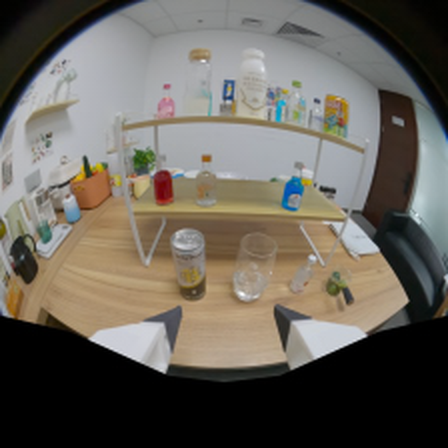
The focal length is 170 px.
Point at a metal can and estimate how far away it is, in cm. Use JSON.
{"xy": [189, 265], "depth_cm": 27.1}
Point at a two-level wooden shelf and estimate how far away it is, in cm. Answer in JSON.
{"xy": [235, 201], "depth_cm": 36.3}
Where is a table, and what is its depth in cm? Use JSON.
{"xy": [111, 291], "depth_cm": 31.9}
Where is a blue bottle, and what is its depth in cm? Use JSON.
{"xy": [293, 193], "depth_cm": 32.0}
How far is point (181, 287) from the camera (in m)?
0.31
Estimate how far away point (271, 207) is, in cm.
35.1
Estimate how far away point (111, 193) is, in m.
0.74
